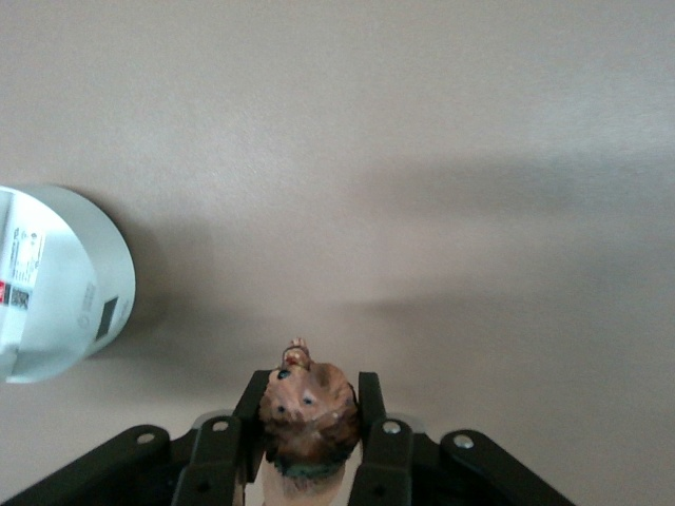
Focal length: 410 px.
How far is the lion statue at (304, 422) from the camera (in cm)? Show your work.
Actual size ≈ 3.0 cm
Opposite edges: (261, 422), (359, 422)
Size in pixels = 359 - 261 = 98 px
Distance from the camera = focal length × actual size / size in pixels = 410 × 3.0 / 98 = 12.6 cm
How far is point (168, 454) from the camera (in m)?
0.110
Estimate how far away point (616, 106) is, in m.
0.223
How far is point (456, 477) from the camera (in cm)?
10.3
